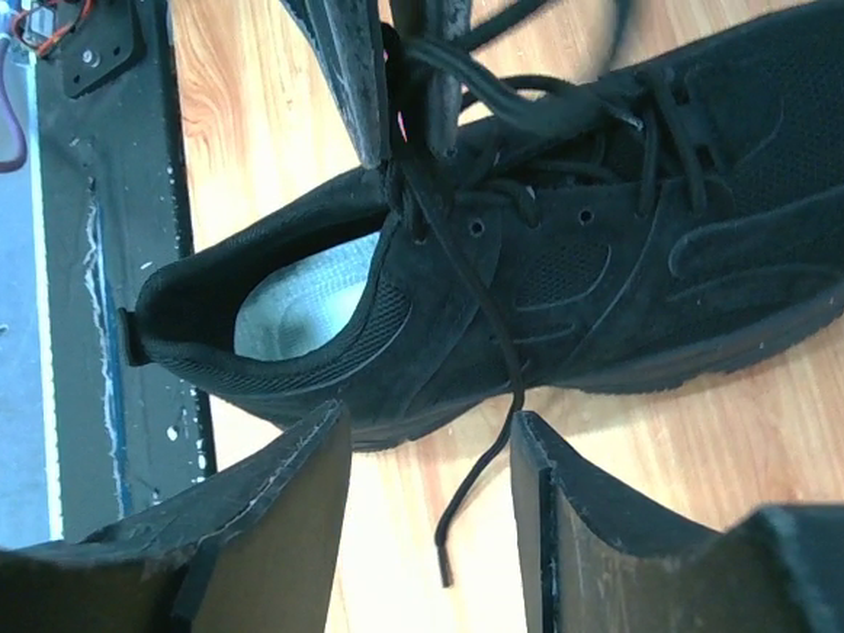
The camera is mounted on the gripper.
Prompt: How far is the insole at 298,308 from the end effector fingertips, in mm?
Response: Approximately 123 millimeters.

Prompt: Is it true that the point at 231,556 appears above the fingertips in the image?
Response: No.

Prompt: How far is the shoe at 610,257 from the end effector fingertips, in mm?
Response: Approximately 73 millimeters.

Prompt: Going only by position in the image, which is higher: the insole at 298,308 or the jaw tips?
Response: The insole at 298,308.

